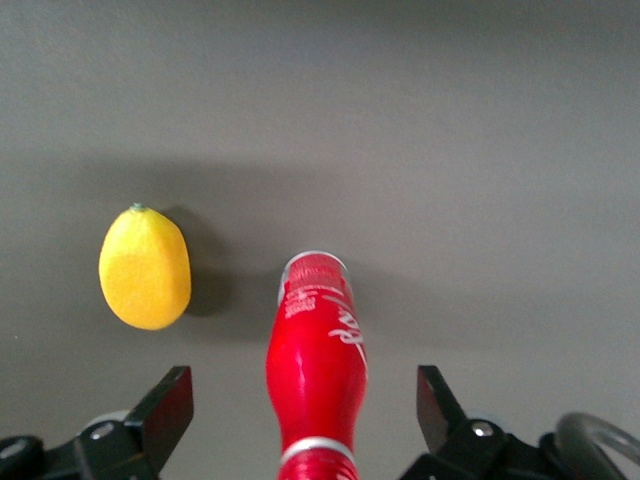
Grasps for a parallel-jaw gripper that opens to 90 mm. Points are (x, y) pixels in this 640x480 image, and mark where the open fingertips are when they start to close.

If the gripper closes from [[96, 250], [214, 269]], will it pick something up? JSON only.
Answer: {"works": true}

